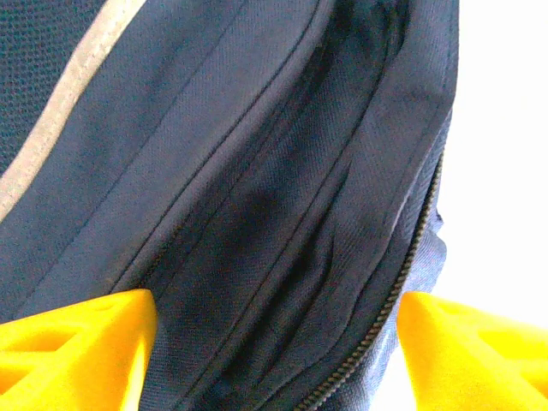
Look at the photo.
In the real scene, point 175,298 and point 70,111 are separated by 62mm, point to point.
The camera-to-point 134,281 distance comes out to 88mm.
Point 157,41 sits 95mm from the camera.
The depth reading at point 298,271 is 99mm.
